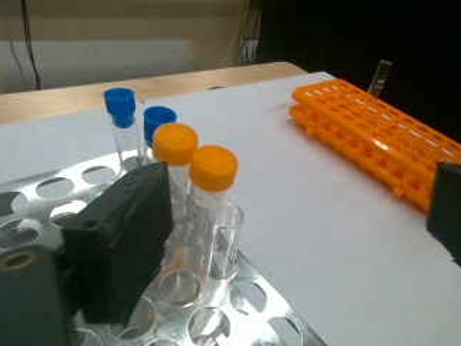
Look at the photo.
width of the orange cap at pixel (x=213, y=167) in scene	0.8in
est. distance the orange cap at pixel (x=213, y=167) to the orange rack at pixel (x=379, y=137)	11.6in
